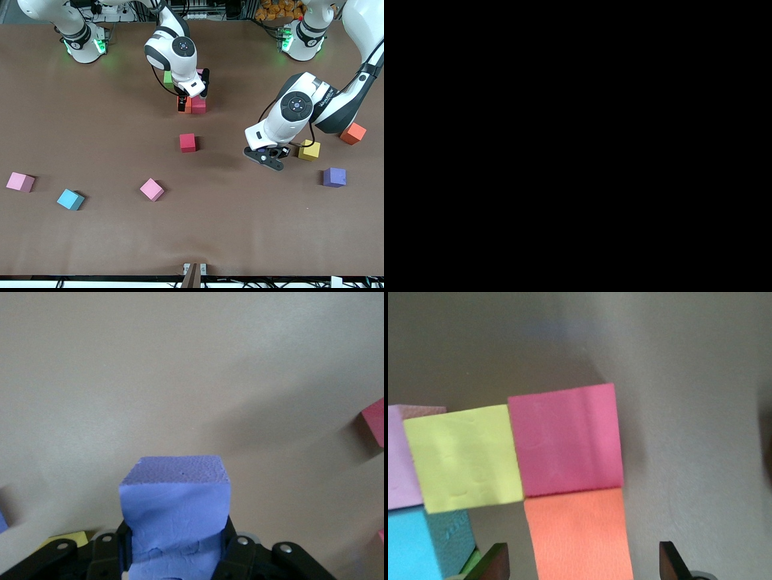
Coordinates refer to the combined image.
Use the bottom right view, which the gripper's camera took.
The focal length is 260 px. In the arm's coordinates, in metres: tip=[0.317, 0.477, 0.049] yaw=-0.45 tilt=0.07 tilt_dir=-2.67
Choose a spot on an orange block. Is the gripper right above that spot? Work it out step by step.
Orange block: pixel (580, 538)
Spot straight below the gripper: (584, 545)
Error right in the picture ≈ -0.001 m
Error up in the picture ≈ 0.009 m
Picture right, in the arm's axes = (cos(yaw), sin(yaw)) = (cos(-0.45), sin(-0.45)) = (0.900, -0.435)
Picture up, in the arm's axes = (-sin(yaw), cos(yaw)) = (0.435, 0.900)
Move = error right * picture right + error up * picture up = -0.001 * (0.900, -0.435) + 0.009 * (0.435, 0.900) = (0.003, 0.009) m
New position = tip + move = (0.317, 0.477) + (0.003, 0.009) = (0.320, 0.486) m
Distance to move = sqrt(0.003^2 + 0.009^2) = 0.009 m
Lined up (within 0.02 m)? 0.009 < 0.02, so yes
